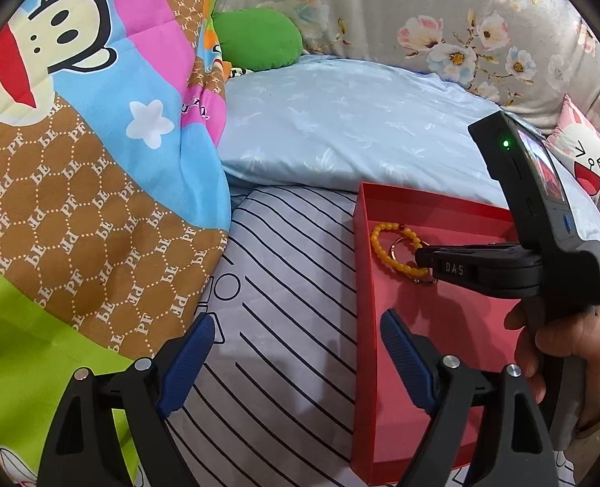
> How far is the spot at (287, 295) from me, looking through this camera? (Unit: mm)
201
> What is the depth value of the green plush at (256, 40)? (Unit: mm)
554
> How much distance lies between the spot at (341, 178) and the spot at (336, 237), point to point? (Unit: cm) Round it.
7
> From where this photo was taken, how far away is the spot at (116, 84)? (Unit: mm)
155
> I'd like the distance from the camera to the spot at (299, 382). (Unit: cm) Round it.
15
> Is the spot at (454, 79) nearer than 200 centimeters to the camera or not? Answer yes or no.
yes
